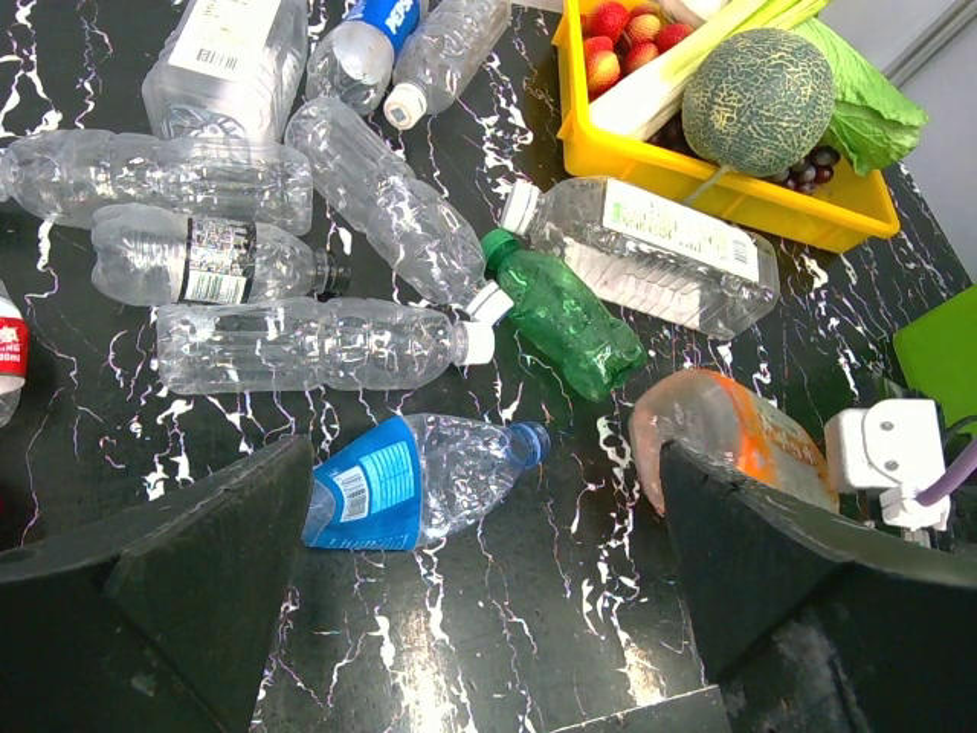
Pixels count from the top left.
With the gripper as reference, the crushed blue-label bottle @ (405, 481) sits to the left.
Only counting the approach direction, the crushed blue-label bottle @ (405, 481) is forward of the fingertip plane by 9.3 centimetres.
